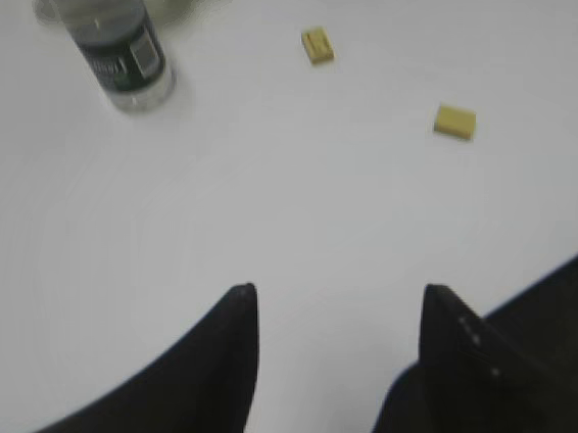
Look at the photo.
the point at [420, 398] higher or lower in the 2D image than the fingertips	lower
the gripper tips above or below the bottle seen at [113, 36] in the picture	below
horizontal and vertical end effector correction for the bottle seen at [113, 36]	left 159mm; up 42mm
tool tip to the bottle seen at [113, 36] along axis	280mm
